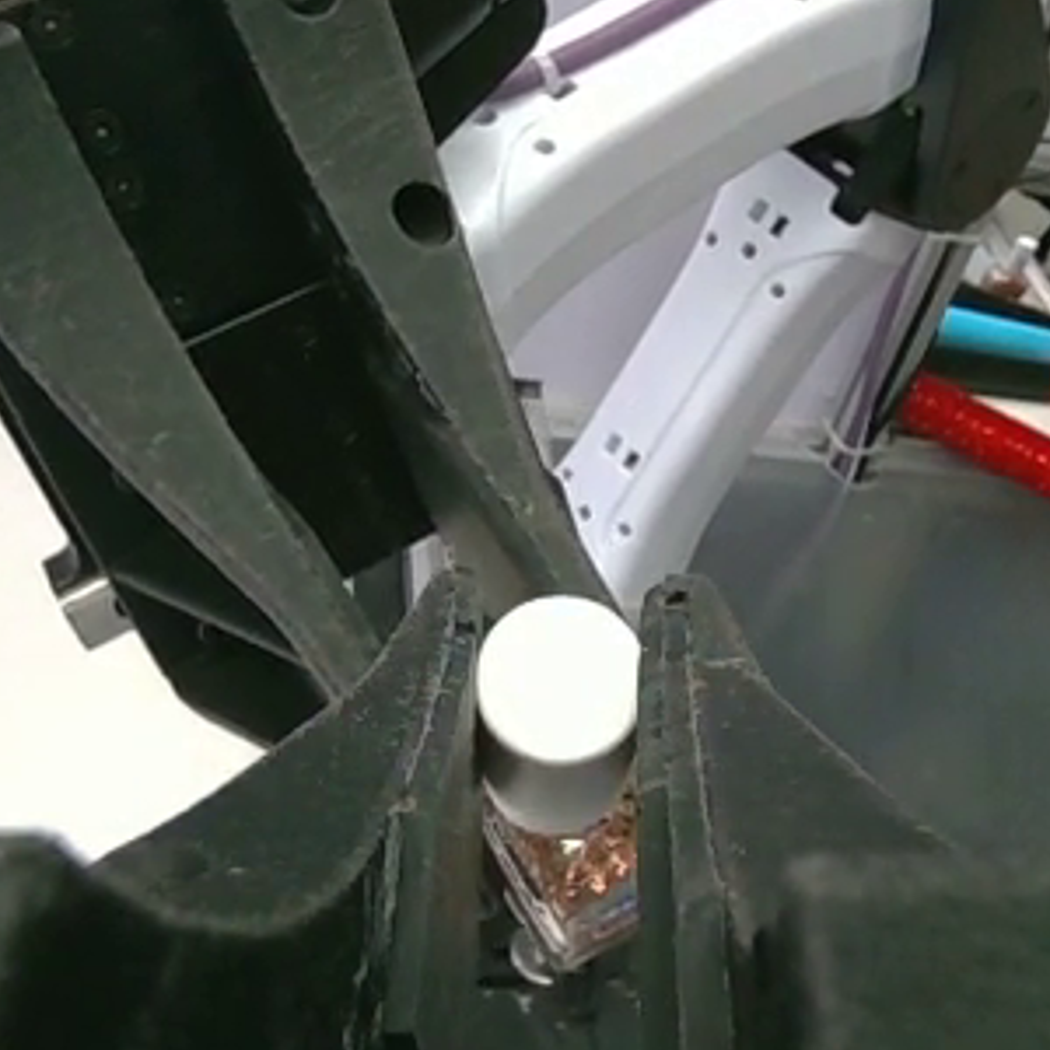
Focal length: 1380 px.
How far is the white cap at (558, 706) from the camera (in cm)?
13.3
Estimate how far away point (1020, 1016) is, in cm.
3.3
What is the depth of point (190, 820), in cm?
8.4
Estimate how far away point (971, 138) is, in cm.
44.3
